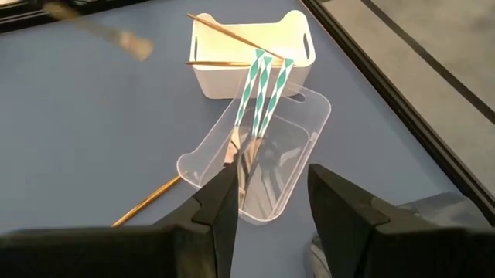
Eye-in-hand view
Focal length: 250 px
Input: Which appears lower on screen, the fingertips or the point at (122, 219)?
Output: the point at (122, 219)
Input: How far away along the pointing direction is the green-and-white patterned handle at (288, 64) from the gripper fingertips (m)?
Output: 0.275m
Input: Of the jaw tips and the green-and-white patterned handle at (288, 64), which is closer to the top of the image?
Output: the green-and-white patterned handle at (288, 64)
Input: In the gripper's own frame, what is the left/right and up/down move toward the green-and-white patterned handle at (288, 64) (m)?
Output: 0.047m to the right, 0.030m up
